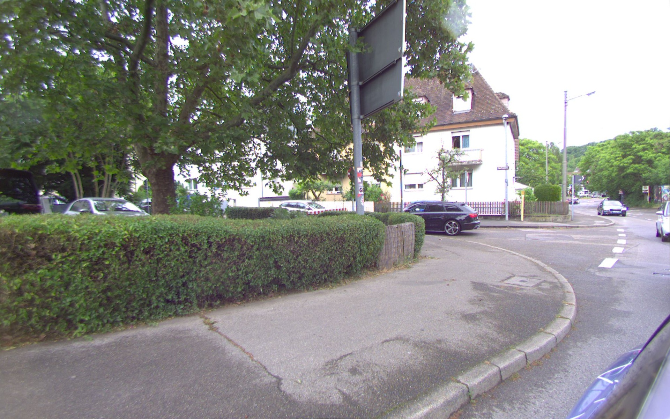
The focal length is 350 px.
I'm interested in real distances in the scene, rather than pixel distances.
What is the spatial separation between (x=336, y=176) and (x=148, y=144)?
5901 millimetres

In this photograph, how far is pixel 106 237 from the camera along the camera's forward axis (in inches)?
131

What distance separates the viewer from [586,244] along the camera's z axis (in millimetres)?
11750

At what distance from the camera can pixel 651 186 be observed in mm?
55329

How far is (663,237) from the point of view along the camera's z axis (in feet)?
45.1

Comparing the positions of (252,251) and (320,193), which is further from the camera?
(320,193)

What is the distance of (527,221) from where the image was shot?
19.8 m

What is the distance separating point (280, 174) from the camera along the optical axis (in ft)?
42.5

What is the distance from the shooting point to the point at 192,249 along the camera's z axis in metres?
3.95

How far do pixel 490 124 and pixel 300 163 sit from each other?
2065 cm

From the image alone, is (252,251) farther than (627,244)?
No

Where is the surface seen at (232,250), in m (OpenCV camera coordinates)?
(-1.19, 0.53, 4.21)

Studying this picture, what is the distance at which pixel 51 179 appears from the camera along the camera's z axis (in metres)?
20.4

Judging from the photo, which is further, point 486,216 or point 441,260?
point 486,216

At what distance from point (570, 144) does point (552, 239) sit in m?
19.9

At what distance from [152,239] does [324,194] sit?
28.7 metres

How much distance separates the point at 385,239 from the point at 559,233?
12.0 metres

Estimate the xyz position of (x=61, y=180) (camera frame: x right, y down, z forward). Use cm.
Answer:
(-1676, -150, 2158)

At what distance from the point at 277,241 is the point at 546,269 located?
596cm

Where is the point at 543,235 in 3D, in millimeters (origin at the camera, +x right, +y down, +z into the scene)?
(8721, 1202, 14203)

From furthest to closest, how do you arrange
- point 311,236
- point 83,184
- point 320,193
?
1. point 320,193
2. point 83,184
3. point 311,236

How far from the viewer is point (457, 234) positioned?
1515 centimetres

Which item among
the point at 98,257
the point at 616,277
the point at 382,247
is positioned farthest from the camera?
the point at 616,277
